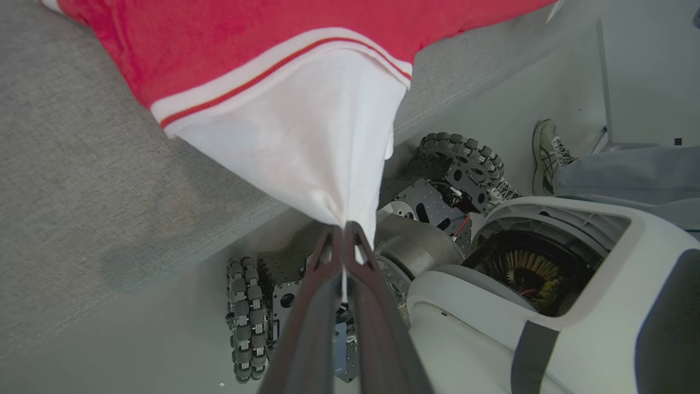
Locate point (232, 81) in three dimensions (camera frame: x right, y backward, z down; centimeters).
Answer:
(-5.7, -12.9, -6.2)

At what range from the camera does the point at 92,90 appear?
0.133 meters

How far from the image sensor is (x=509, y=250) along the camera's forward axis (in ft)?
0.916

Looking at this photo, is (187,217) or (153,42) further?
(187,217)

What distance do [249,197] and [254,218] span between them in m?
0.017

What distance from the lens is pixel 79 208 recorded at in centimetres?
14.1

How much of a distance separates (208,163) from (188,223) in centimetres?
4.2

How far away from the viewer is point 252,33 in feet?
0.452

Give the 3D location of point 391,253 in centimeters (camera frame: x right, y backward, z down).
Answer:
(5.8, -37.2, 6.1)

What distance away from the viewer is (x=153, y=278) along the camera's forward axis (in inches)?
6.87

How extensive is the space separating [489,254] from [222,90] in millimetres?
294

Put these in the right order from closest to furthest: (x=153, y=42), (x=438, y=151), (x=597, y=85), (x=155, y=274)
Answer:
(x=153, y=42) → (x=155, y=274) → (x=438, y=151) → (x=597, y=85)

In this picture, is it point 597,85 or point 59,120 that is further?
point 597,85

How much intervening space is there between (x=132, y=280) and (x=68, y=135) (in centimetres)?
9.2

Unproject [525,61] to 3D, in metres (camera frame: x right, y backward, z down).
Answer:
(0.230, -0.339, -0.193)

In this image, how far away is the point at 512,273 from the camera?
0.902 ft

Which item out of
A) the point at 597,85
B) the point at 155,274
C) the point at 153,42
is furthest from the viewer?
the point at 597,85

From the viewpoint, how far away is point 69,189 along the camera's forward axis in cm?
13.7

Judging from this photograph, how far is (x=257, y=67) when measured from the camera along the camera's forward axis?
132 mm

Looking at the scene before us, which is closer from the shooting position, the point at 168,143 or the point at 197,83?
the point at 197,83

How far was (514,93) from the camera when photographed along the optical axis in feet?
2.361
